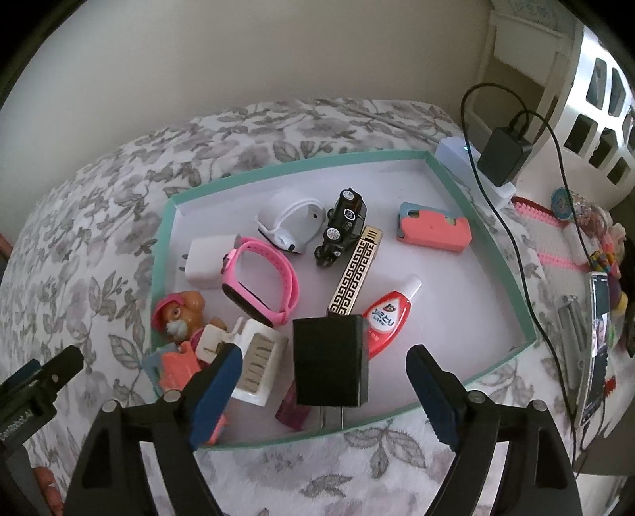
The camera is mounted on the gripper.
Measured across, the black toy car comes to 27 millimeters.
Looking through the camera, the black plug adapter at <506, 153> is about 180 millimeters away.
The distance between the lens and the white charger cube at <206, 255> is 179 millimeters.
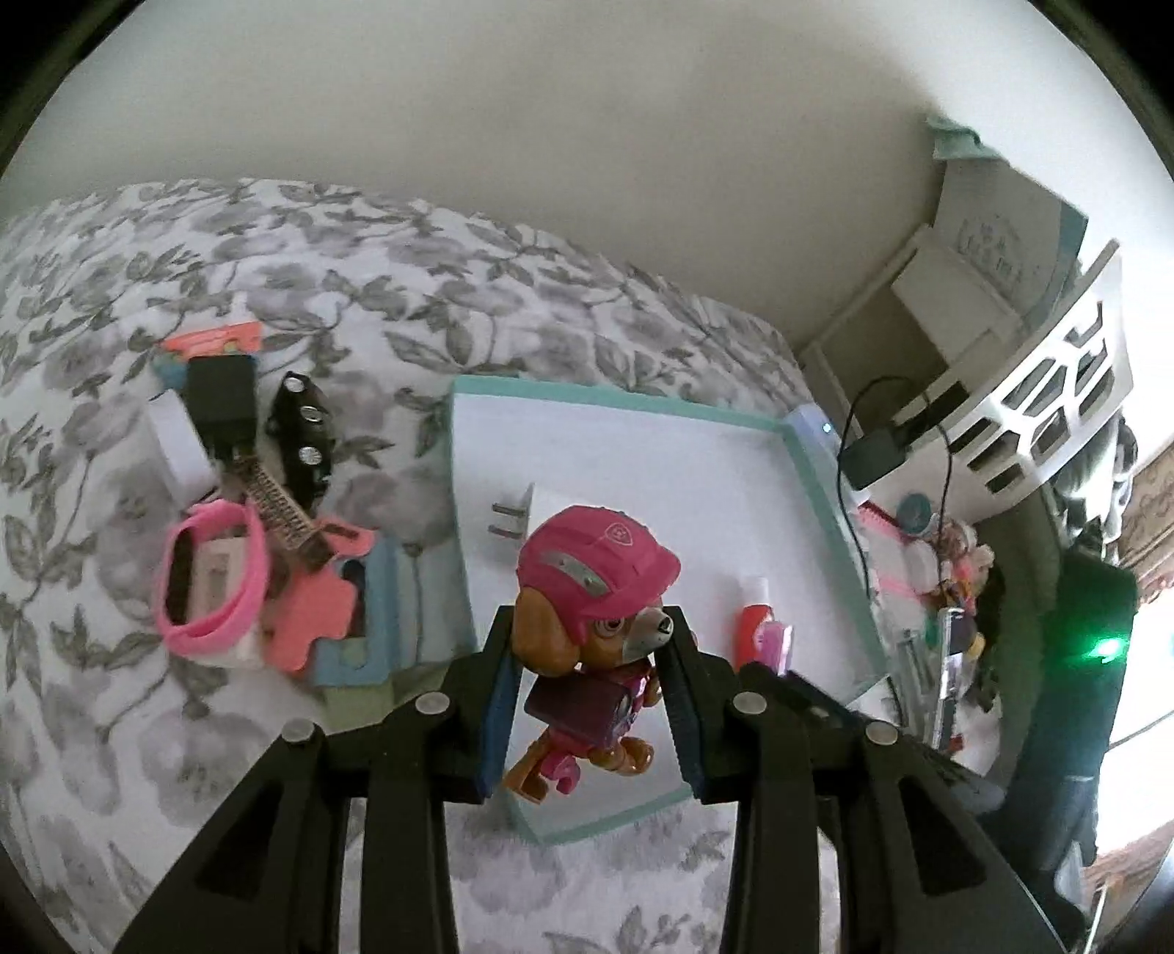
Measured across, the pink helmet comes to 31 millimeters.
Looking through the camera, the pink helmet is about 99 millimeters away.
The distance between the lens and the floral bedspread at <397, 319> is 270 millimeters.
